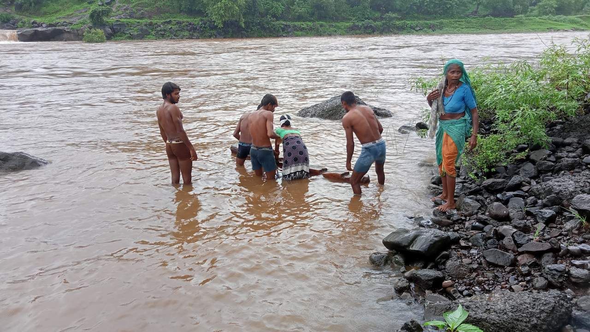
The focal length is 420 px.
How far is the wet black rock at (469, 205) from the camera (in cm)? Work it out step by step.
Opposite edges: (457, 200), (479, 209)
Real size ≈ 30.0 cm
Size in the image = √((479 - 457)² + (209 - 200)²) = 24 px
Distance from the camera = focal length × real size / size in the image = 420 × 30.0 / 24 = 525.0 cm
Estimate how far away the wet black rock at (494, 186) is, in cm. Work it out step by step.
Opposite edges: (480, 185), (506, 185)
Real size ≈ 33.1 cm
Size in the image = 506 - 480 = 26 px
Distance from the camera = focal length × real size / size in the image = 420 × 33.1 / 26 = 534.7 cm
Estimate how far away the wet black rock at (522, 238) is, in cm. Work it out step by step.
Opposite edges: (514, 243), (529, 235)
Real size ≈ 15.9 cm
Size in the image = √((529 - 514)² + (243 - 235)²) = 17 px
Distance from the camera = focal length × real size / size in the image = 420 × 15.9 / 17 = 392.8 cm
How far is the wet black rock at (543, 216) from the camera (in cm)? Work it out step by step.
Opposite edges: (534, 216), (556, 216)
Real size ≈ 23.6 cm
Size in the image = 556 - 534 = 22 px
Distance from the camera = focal length × real size / size in the image = 420 × 23.6 / 22 = 450.5 cm
